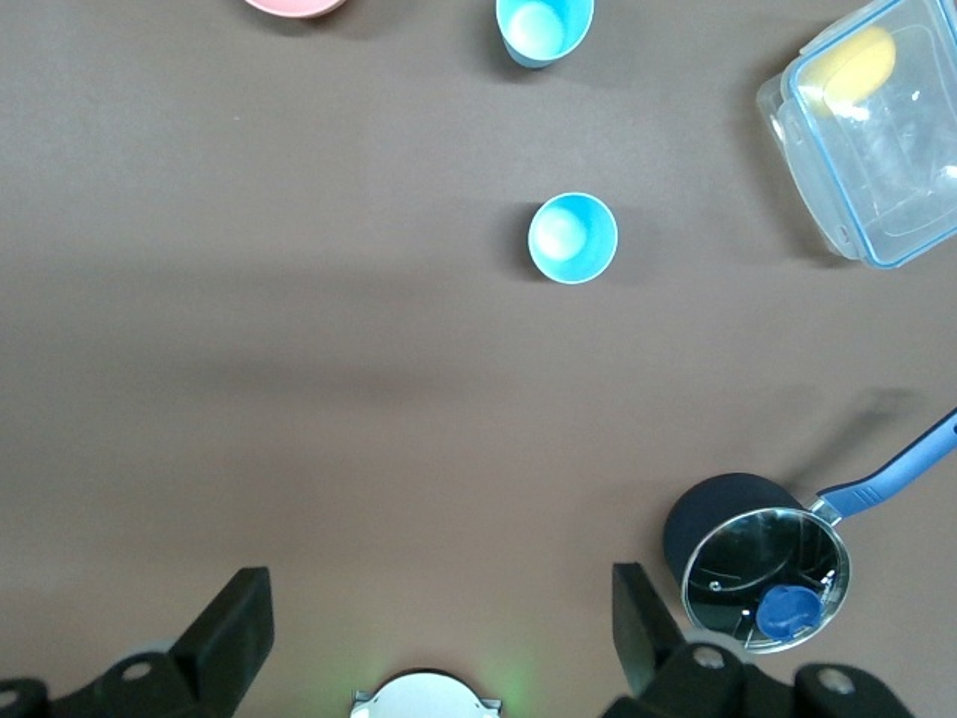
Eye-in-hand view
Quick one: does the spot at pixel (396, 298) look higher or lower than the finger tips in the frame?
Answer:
The spot at pixel (396, 298) is higher in the frame.
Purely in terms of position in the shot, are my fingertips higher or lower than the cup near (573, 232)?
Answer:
The fingertips are lower in the shot.
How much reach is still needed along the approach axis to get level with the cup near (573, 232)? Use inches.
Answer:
I'd say 16.3in.
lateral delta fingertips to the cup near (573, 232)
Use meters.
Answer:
0.103m right.
